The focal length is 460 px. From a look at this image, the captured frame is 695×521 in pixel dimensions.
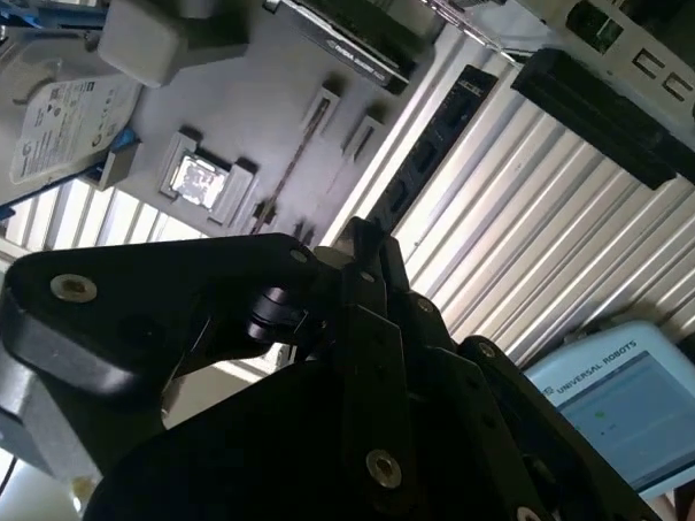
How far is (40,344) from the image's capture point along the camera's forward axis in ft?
0.21

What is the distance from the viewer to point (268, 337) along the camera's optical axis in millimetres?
105

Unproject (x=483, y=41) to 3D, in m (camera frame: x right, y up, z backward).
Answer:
(0.091, 0.146, -0.302)

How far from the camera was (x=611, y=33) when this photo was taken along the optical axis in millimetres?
158

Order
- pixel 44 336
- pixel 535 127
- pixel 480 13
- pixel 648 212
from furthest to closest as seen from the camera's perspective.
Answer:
pixel 648 212
pixel 535 127
pixel 480 13
pixel 44 336

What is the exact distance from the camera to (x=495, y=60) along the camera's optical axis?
0.32 metres

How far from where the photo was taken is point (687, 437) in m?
0.43

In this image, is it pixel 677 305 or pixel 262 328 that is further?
pixel 677 305

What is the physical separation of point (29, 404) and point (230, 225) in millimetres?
313

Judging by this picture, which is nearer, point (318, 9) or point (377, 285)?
point (377, 285)

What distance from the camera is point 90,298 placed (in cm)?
7.2

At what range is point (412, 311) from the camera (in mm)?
118

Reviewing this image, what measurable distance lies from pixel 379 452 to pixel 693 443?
518 millimetres

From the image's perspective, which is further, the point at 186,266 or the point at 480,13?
the point at 480,13

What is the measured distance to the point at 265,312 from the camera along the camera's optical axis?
105 mm

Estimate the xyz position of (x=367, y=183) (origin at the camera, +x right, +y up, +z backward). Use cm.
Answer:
(1.6, 6.1, -36.0)

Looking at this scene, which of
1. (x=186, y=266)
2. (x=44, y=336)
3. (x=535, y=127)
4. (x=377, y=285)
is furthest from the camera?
(x=535, y=127)

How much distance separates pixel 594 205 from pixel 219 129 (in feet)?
0.98

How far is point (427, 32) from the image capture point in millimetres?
311

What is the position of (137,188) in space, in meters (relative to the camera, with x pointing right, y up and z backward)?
(-0.169, 0.058, -0.366)

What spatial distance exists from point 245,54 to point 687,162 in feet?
0.89

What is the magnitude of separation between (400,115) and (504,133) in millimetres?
81
